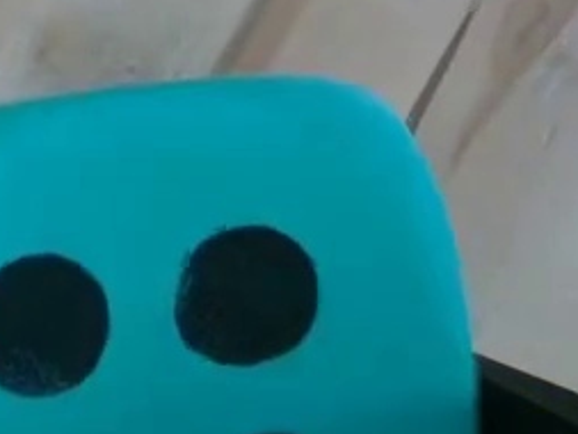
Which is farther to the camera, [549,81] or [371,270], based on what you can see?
[549,81]

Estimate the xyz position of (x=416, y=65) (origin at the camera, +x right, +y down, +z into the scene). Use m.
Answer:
(0.027, -0.034, 0.181)

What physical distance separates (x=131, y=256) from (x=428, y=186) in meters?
0.038

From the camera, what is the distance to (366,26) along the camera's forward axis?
179 millimetres

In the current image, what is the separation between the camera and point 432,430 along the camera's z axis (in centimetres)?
9.4

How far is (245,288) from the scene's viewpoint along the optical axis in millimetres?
90

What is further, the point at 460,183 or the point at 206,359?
the point at 460,183

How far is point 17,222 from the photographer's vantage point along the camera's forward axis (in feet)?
0.276

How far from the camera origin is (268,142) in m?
0.091

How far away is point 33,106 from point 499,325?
0.423 ft

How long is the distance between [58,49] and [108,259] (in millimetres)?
92

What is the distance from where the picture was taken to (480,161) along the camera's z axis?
0.604 feet

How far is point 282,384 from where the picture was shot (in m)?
0.090

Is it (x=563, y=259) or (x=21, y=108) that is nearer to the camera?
(x=21, y=108)

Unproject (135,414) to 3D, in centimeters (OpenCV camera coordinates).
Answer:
(-1.8, 2.4, 8.6)

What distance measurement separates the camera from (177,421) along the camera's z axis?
0.087m

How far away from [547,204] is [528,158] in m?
0.011
